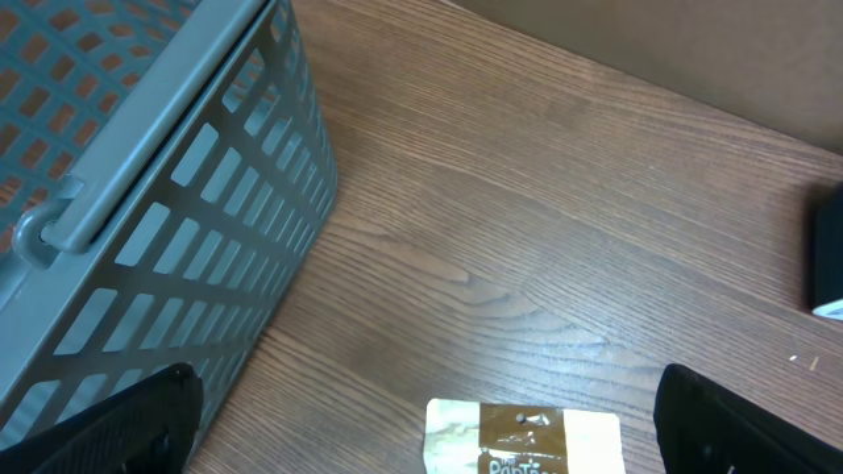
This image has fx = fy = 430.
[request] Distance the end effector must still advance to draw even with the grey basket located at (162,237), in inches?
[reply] 3.0
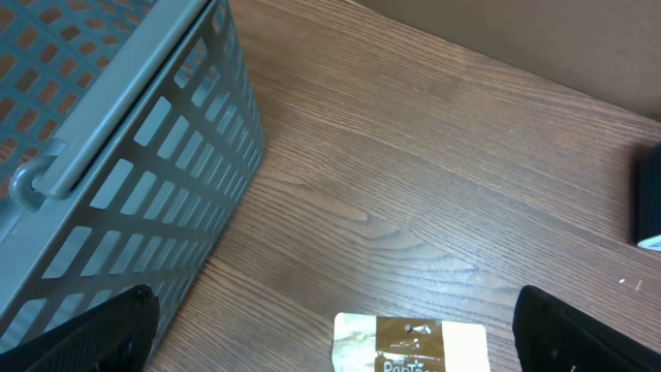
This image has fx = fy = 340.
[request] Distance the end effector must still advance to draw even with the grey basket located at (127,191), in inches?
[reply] 3.0
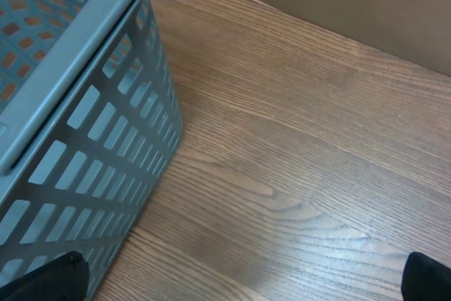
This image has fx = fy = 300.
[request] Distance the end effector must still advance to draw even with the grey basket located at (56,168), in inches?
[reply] 2.9
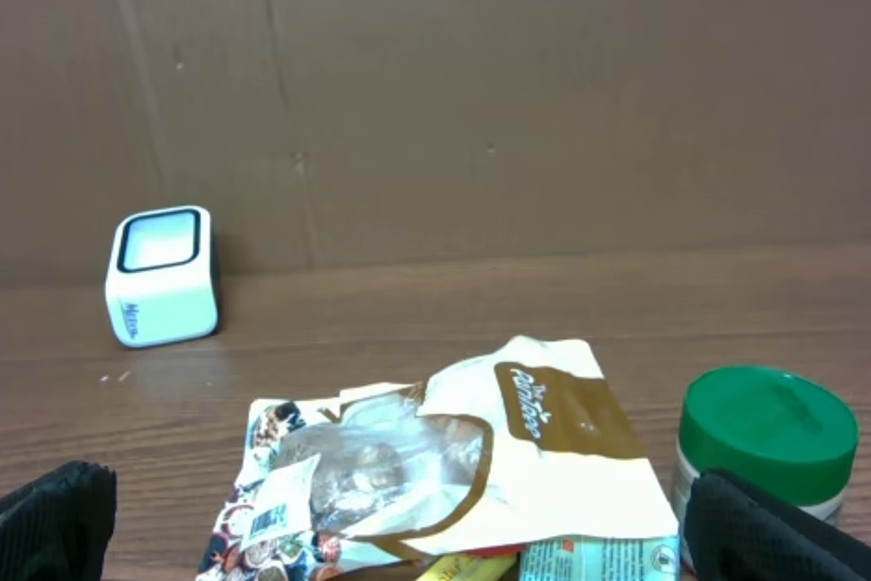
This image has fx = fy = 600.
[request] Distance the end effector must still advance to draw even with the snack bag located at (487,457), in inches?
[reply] 5.6
